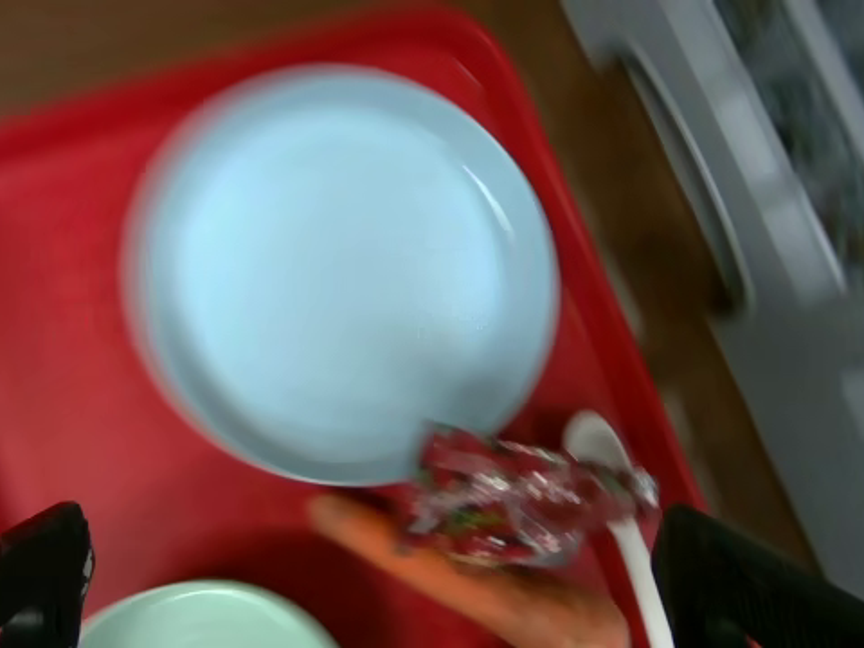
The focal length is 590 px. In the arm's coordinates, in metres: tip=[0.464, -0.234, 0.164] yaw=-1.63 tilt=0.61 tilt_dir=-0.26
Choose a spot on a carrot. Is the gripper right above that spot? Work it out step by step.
Carrot: pixel (539, 612)
Where the gripper would land: (322, 454)
Gap right in the image ≈ 0.090 m
Gap up in the image ≈ -0.064 m
Image right, in the arm's axes = (cos(yaw), sin(yaw)) = (cos(-1.63), sin(-1.63)) = (-0.059, -0.998)
Image up, in the arm's axes = (-sin(yaw), cos(yaw)) = (0.998, -0.059)
Move = gap right × image right + gap up × image up = 0.090 × (-0.059, -0.998) + (-0.064) × (0.998, -0.059) = (-0.069, -0.086) m
Target = tip + move = (0.464, -0.234) + (-0.069, -0.086) = (0.395, -0.320) m
Length of the move = √((-0.069)² + (-0.086)²) = 0.110 m
Lined up (within 0.02 m)? 0.110 ≥ 0.02, so no
